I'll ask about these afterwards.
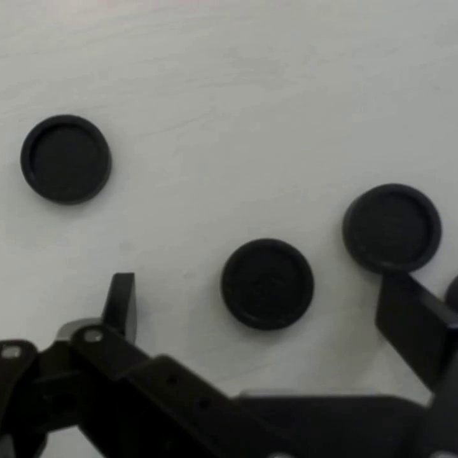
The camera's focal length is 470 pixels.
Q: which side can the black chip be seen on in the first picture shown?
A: left
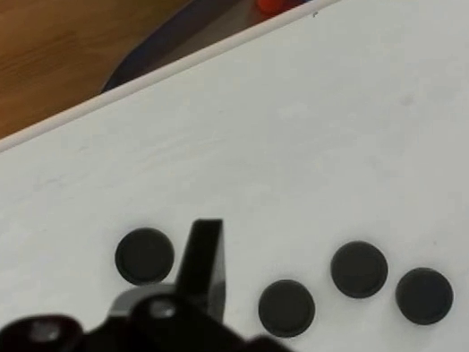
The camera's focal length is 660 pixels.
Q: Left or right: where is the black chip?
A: right
